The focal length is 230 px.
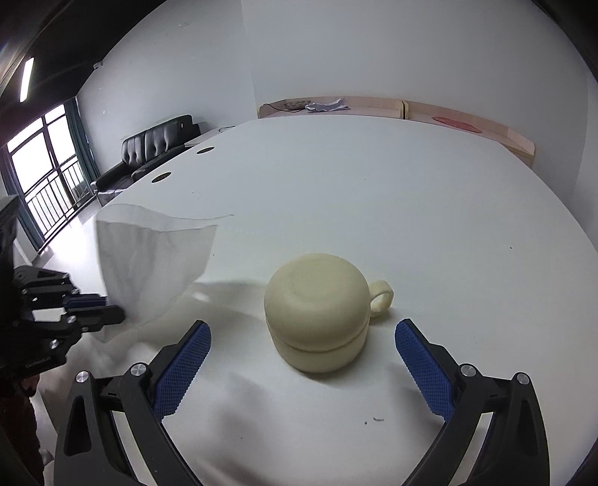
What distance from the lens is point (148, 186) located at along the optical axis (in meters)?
0.478

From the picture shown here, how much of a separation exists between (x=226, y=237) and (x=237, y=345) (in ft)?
0.472

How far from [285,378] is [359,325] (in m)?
0.058

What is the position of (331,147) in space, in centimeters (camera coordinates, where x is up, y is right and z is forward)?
(27.2, 7.6, 52.3)

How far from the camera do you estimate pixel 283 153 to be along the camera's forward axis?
51.3 cm

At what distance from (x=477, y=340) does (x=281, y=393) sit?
14.9cm

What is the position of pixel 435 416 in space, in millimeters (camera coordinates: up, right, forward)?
(-96, 82, 97)

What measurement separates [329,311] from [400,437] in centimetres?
8.9

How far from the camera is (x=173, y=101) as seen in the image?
1.847 metres

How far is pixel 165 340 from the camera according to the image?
0.156m

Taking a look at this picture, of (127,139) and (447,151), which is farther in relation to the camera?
(127,139)

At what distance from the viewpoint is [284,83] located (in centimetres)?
127.7

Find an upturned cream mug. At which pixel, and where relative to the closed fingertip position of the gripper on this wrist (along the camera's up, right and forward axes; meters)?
(318, 310), offset (0.009, 0.008, -0.011)

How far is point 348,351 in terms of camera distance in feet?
0.416

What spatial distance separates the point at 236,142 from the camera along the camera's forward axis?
692mm

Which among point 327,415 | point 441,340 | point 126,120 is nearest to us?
point 327,415

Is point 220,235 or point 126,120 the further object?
point 126,120

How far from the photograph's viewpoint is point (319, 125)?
2.497 feet
